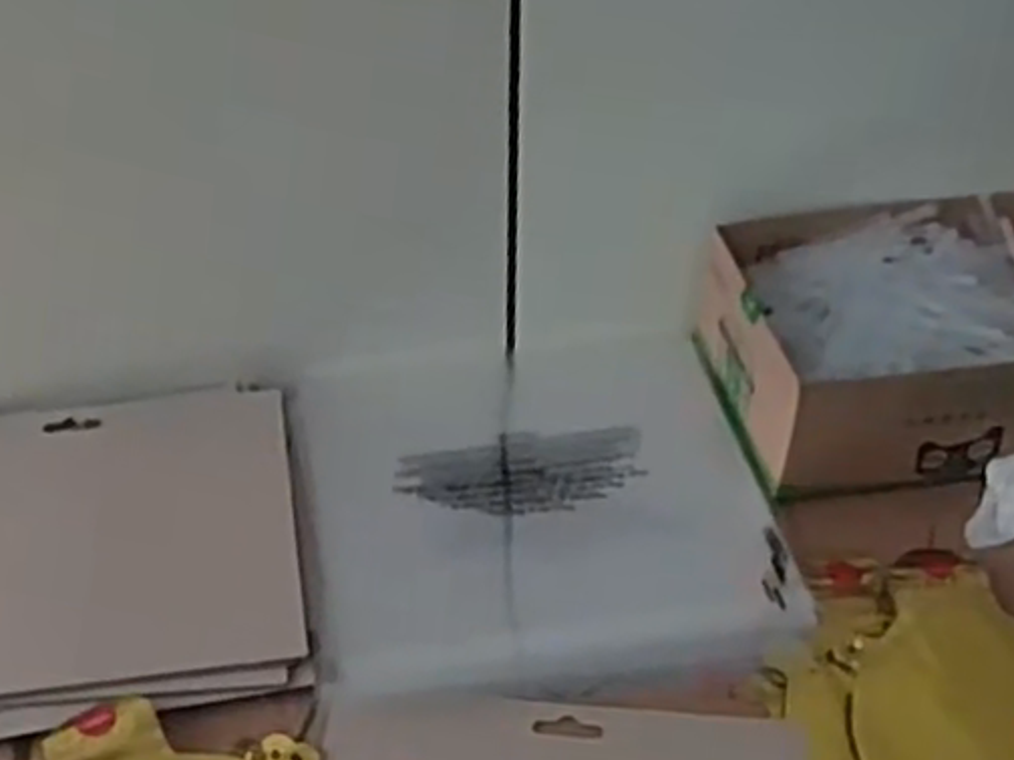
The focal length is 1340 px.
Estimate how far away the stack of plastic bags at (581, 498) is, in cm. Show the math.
Endpoints: (306, 562), (772, 507)
True size: about 22.0 cm
Size in the image = sqrt((772 - 306)^2 + (562 - 507)^2) = 469 px
Depth = focal length * true size / size in the image = 1340 * 22.0 / 469 = 62.9 cm
